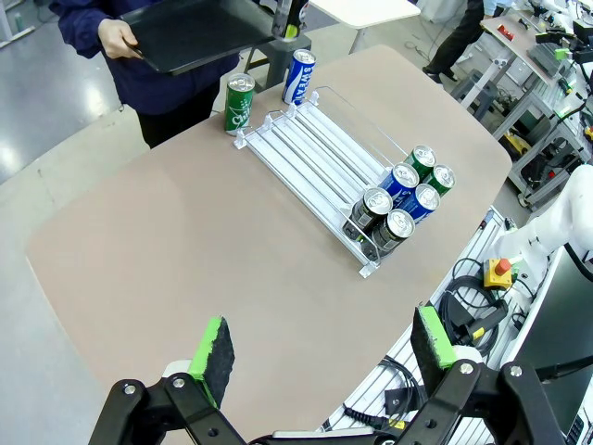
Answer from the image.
**Question:** From the camera, how far is the spot at [508, 341]? In cm, please. Return JSON.
**Answer:** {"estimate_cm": 78.8}

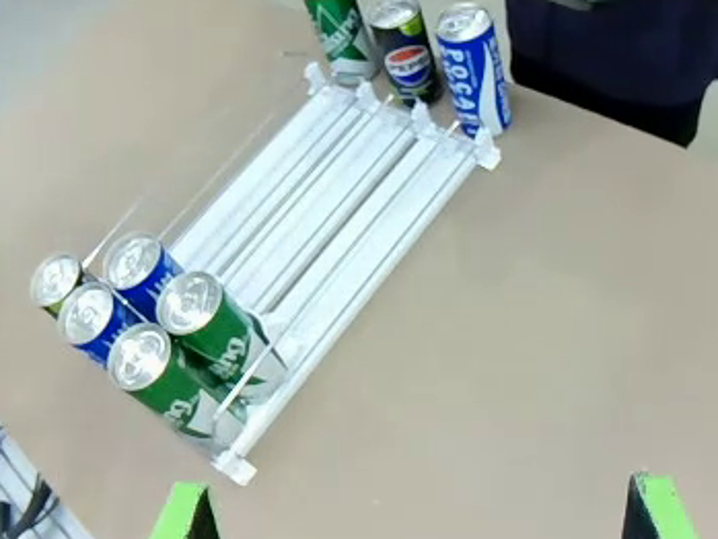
**Question:** From the camera, how far is the spot at [194, 264]? In cm, please. Return JSON.
**Answer:** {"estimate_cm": 72.4}

